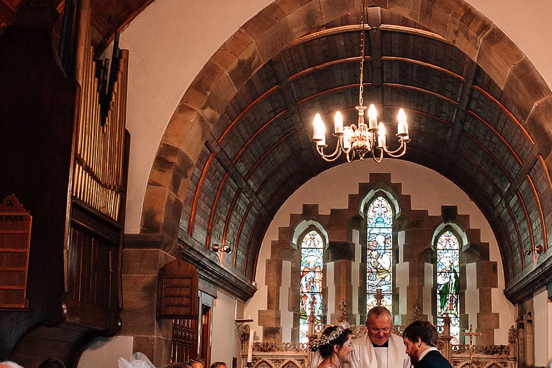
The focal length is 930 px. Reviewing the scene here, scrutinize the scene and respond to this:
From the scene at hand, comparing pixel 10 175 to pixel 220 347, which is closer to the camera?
pixel 10 175

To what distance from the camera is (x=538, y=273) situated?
13427 millimetres

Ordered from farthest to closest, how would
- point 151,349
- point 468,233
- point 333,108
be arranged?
point 468,233
point 333,108
point 151,349

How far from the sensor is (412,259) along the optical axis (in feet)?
61.5

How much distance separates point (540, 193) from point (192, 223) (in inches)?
189

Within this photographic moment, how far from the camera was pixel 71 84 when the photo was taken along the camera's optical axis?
25.2 ft

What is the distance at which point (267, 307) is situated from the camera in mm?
18628

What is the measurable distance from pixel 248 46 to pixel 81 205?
267 cm

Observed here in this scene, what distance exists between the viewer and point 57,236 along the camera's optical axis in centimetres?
741

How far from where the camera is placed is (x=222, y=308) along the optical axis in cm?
1617

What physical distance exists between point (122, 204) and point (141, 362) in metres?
4.79

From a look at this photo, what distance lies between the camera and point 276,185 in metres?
17.6

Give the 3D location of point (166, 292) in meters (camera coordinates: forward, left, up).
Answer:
(9.25, 1.06, -1.06)

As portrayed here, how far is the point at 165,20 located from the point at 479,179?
28.9 feet

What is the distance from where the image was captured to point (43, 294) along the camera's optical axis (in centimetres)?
732

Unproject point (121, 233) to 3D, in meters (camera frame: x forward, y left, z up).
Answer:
(9.35, 1.50, -0.48)

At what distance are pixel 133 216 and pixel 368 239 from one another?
34.2 feet

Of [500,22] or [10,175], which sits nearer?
[10,175]

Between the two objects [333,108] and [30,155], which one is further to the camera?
[333,108]

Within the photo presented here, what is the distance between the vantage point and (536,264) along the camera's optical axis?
1357 centimetres

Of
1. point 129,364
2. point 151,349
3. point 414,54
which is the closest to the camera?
point 129,364

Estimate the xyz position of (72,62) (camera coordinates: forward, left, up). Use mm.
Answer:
(7739, 1653, 995)

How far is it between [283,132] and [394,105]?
6.40 ft
